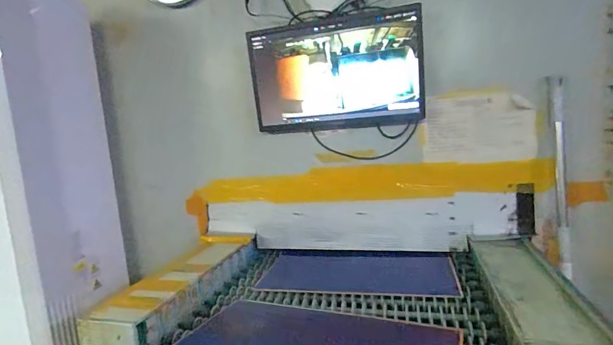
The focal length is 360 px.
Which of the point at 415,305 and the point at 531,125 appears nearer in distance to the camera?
the point at 415,305

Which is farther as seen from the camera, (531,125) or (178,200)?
(178,200)

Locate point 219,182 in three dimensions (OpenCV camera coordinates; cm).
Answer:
(-31.1, 3.6, 129.2)

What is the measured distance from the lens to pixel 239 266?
45.14 inches

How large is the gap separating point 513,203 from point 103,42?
158.9 cm

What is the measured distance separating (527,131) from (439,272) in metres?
0.468

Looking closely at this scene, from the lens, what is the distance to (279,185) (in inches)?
47.89

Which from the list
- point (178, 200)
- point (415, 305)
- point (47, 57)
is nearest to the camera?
point (415, 305)

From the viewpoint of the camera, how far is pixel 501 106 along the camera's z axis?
3.313 ft

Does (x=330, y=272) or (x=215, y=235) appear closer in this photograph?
(x=330, y=272)

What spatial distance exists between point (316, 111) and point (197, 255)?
0.577 metres

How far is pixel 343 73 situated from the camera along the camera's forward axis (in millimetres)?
1068

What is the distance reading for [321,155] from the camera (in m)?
1.184

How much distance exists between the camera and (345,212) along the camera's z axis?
117.1cm

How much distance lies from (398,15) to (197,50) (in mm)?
757

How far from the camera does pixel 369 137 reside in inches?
44.82

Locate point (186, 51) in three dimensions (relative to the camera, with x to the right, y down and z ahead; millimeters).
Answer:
(-459, -461, 1376)

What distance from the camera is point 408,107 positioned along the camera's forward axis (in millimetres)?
1037

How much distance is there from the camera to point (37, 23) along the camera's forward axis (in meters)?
1.170

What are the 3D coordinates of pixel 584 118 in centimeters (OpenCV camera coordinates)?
(74.4, -14.4, 97.2)

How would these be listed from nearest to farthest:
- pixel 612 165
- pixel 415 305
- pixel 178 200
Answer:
pixel 415 305 → pixel 612 165 → pixel 178 200

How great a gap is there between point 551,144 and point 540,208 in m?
0.180

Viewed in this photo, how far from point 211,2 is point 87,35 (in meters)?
0.442
